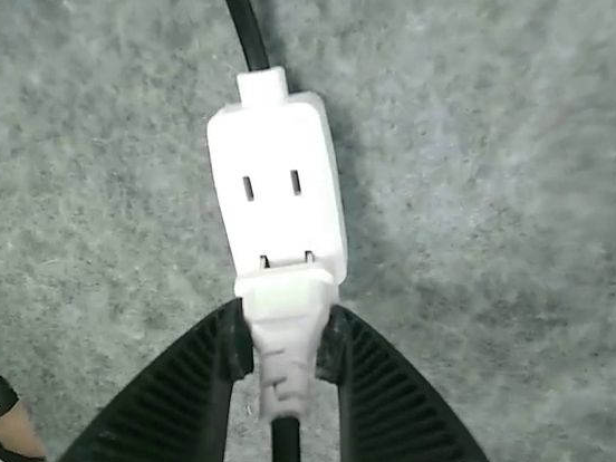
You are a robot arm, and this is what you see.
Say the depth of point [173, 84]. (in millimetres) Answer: 135 millimetres
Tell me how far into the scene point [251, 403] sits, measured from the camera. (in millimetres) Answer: 190 millimetres
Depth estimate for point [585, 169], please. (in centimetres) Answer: 13.2 centimetres
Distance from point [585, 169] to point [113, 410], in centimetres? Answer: 12.5 centimetres
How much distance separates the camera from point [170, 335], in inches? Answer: 7.0 inches
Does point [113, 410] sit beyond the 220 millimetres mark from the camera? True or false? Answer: False
